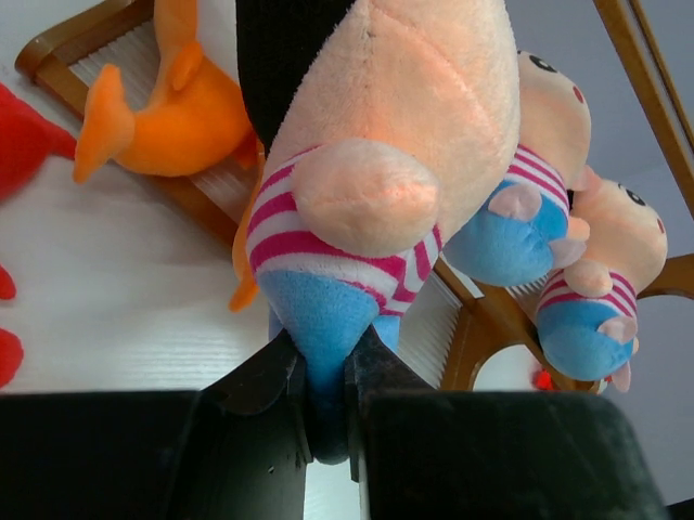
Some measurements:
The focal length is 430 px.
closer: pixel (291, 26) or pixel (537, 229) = pixel (291, 26)
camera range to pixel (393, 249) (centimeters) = 10.5
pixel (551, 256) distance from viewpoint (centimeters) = 26.1
